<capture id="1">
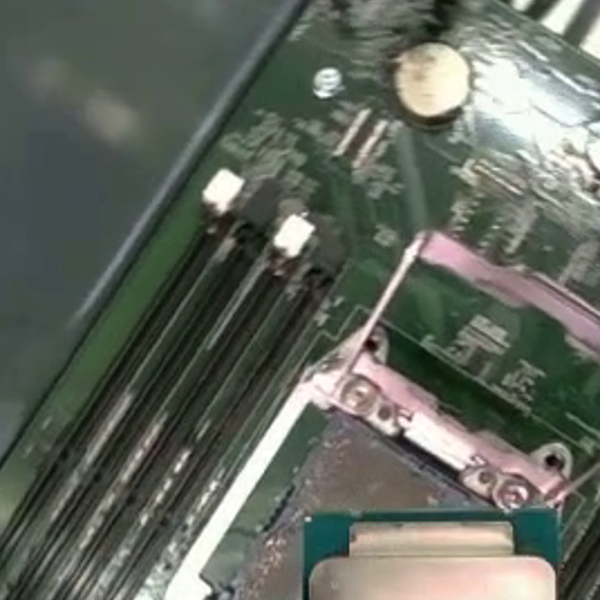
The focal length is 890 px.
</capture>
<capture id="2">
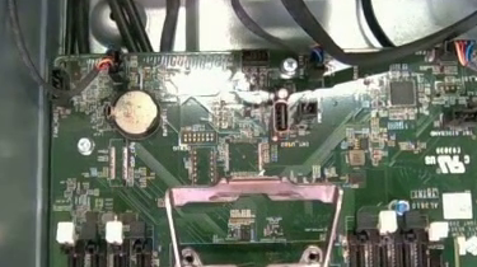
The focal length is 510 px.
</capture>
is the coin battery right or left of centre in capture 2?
left
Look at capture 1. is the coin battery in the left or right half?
right
